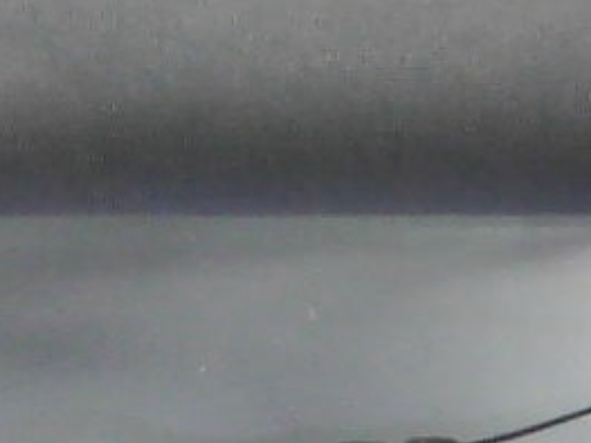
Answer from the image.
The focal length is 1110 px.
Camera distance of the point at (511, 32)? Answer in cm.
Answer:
~46.3 centimeters
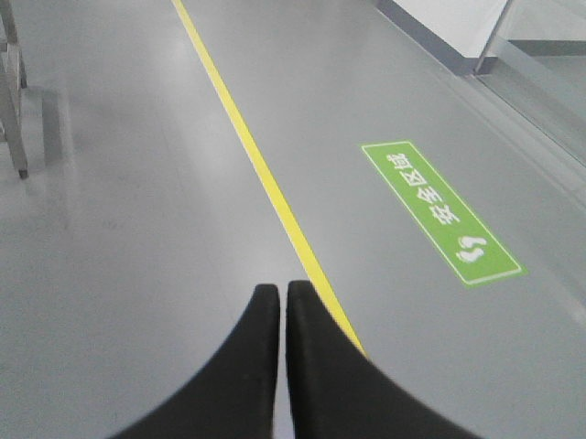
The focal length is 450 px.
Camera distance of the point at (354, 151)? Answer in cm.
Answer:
~192.1 centimeters
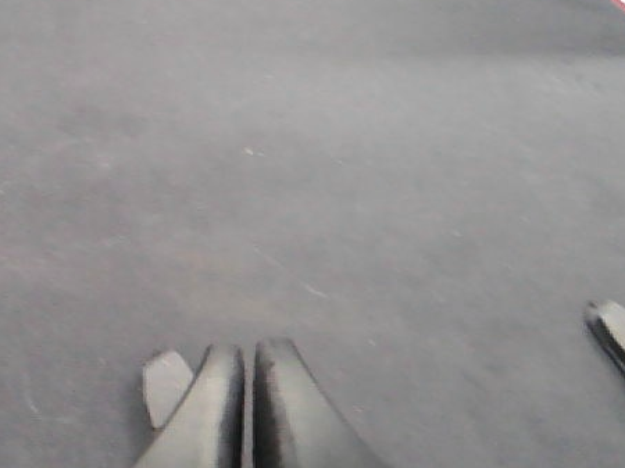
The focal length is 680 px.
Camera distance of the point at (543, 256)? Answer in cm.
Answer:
~55.1 centimeters
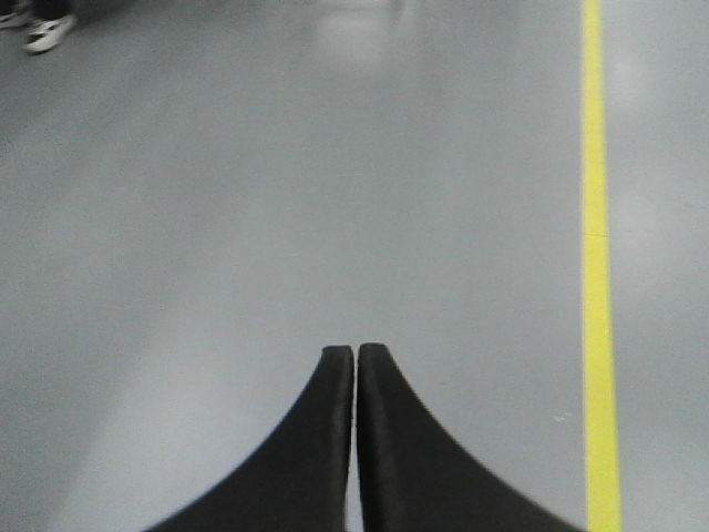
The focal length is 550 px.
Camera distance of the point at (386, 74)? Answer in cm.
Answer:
~188.9 centimeters
